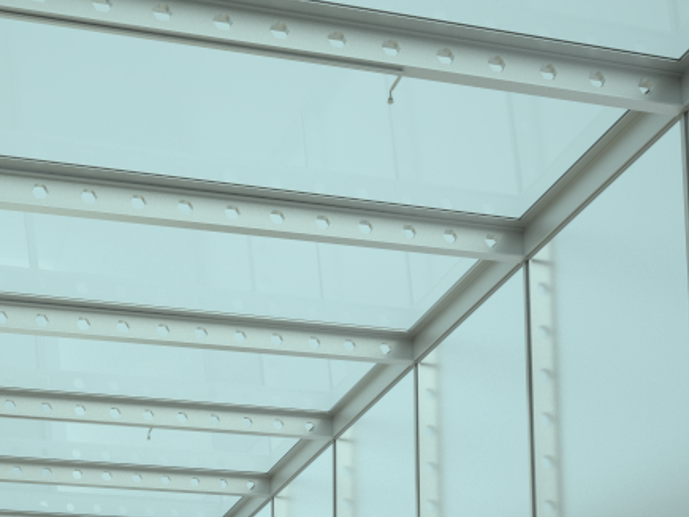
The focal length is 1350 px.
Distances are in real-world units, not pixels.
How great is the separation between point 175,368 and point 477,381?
2692 millimetres

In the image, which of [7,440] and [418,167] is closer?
[418,167]

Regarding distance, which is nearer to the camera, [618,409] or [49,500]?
[618,409]

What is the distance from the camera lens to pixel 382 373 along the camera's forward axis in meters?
11.6

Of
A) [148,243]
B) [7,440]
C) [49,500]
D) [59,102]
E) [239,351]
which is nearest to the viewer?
[59,102]

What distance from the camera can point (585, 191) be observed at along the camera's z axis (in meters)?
9.11

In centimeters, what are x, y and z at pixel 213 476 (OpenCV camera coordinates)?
(-129, 206, 1373)

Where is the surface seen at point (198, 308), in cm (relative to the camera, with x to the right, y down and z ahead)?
(-107, 34, 1043)

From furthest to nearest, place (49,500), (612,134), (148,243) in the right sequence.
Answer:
(49,500) → (148,243) → (612,134)

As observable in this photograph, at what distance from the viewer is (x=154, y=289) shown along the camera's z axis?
1010 centimetres

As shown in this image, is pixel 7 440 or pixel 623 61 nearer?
pixel 623 61

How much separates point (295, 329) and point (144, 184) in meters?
2.35

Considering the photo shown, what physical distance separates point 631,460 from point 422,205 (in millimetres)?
2333

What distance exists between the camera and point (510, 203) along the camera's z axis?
949 centimetres

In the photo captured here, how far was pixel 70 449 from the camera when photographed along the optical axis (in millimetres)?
12873

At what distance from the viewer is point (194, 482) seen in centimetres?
1400

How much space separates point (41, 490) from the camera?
548 inches

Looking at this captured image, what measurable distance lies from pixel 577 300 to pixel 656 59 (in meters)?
1.43

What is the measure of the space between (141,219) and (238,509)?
6.73 metres

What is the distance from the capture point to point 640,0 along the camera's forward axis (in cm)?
781

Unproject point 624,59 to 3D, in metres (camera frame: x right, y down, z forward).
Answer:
(1.47, -0.96, 8.21)

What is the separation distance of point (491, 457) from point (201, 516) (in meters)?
6.24

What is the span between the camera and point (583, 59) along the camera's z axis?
26.8 ft
